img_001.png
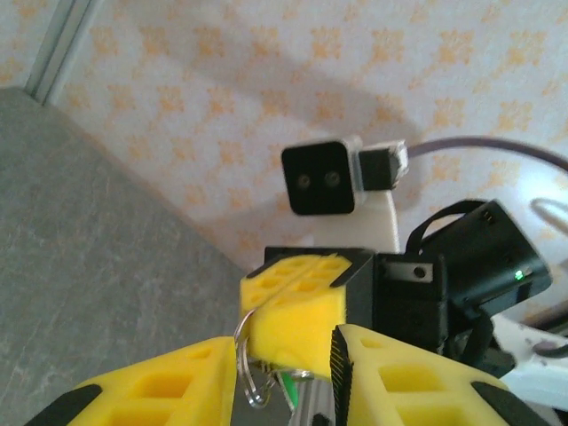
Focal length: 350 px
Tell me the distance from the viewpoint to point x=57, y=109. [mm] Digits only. 666
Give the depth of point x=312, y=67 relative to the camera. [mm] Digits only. 553
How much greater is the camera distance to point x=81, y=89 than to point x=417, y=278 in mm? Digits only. 464
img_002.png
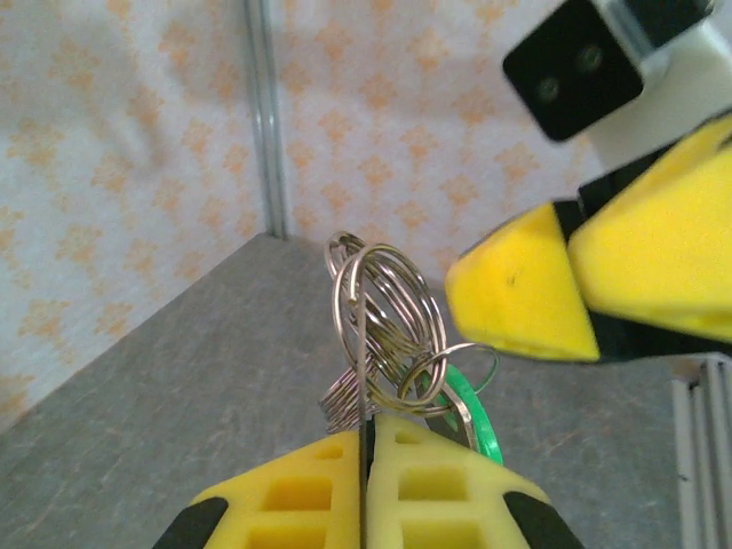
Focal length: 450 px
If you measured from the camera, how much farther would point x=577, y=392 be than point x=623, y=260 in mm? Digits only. 487
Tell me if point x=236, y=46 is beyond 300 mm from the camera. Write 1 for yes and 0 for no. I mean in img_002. 1
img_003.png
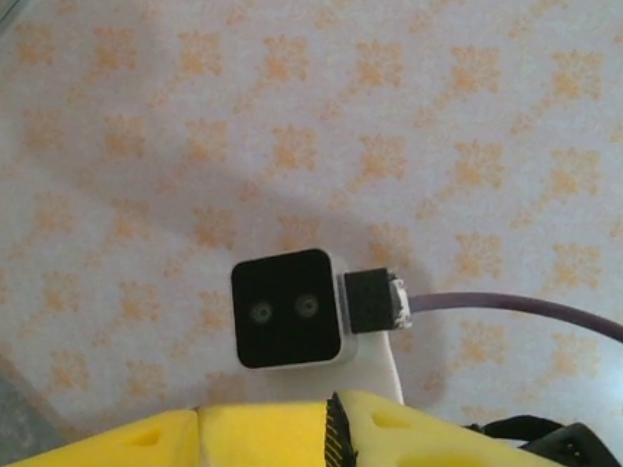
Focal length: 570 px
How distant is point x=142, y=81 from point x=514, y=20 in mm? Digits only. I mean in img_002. 454
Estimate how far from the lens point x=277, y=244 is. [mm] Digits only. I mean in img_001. 725
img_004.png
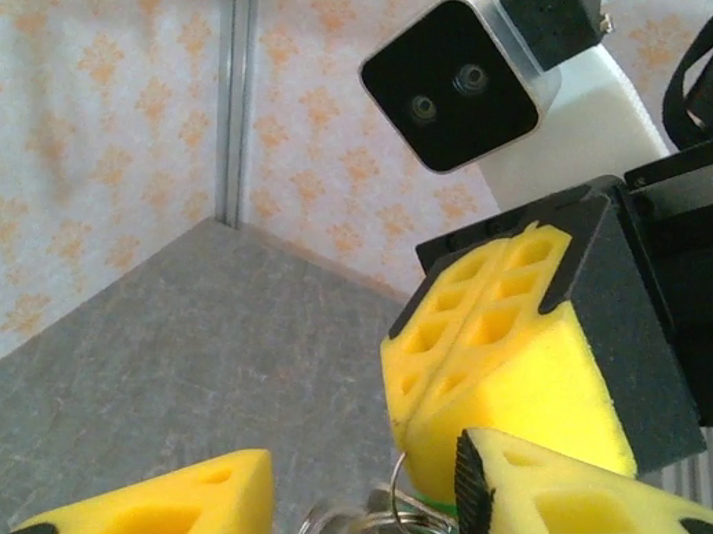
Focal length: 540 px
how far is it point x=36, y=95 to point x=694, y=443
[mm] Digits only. 571
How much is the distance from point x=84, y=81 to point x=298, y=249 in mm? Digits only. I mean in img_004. 411
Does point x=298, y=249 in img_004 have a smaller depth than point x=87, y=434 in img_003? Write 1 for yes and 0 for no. 0
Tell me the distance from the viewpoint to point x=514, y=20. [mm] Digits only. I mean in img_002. 522
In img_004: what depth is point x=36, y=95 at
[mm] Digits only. 500
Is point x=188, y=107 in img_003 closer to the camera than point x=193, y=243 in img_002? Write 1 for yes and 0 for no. 1
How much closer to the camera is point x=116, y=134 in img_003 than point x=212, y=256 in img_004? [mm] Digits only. 175
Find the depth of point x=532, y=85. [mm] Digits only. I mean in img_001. 506
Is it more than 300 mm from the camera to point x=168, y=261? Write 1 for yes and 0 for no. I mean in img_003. 1
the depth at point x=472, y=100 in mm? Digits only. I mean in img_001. 532
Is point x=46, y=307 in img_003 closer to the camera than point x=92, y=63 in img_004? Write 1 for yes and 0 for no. 0
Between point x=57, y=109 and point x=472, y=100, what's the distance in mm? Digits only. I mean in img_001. 738
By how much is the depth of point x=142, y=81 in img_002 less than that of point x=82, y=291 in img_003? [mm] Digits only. 87
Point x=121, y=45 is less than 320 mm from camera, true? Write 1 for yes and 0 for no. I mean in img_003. 0
